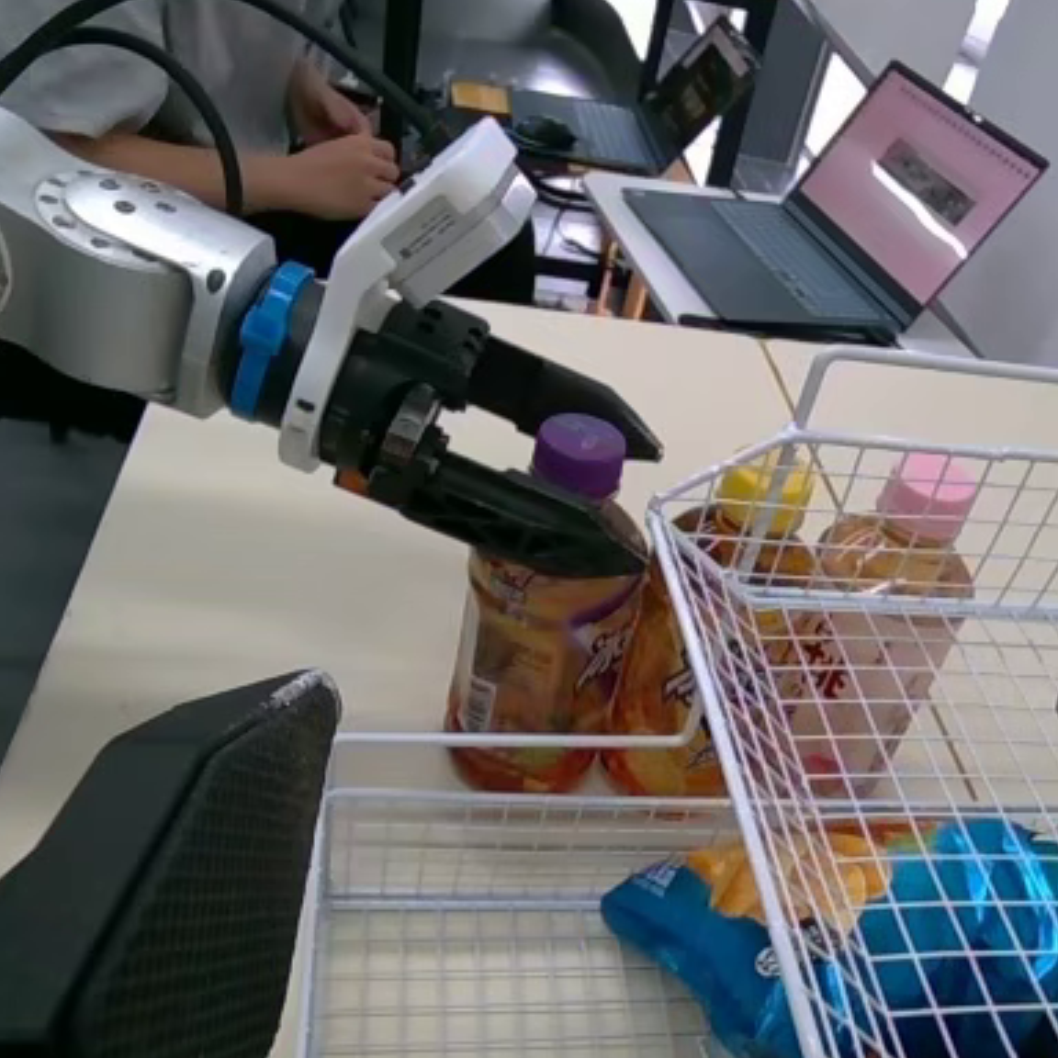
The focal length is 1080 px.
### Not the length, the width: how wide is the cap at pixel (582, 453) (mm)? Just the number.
27

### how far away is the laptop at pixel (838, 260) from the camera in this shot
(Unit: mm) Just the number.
1158

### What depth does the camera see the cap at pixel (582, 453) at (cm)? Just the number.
33.1

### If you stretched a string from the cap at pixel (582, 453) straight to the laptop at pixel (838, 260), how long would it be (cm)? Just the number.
92.1

